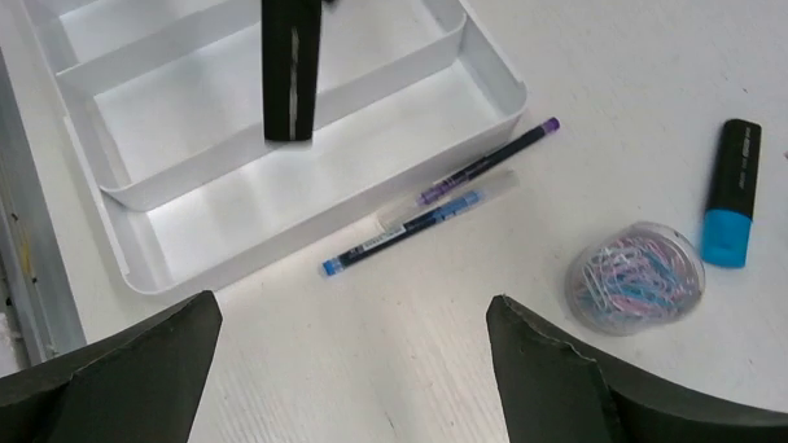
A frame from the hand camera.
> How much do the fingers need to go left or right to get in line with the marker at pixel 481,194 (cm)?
right by 7.7
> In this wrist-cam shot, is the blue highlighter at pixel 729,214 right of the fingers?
Yep
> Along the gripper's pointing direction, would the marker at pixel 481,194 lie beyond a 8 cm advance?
Yep
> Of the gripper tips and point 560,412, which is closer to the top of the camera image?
The gripper tips
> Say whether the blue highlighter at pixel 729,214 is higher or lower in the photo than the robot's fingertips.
Higher
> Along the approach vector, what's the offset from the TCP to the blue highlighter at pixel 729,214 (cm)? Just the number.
14.0
